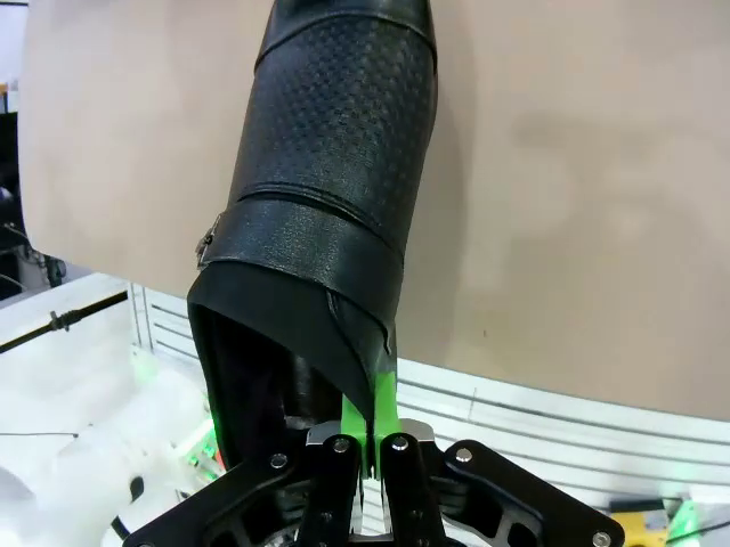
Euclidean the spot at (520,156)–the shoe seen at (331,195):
13 centimeters.
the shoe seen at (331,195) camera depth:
12 centimeters.
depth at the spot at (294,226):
12 centimeters.
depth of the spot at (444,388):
42 centimeters.
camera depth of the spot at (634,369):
21 centimeters.
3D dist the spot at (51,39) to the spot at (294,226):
49 centimeters.
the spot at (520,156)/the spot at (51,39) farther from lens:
The spot at (51,39).
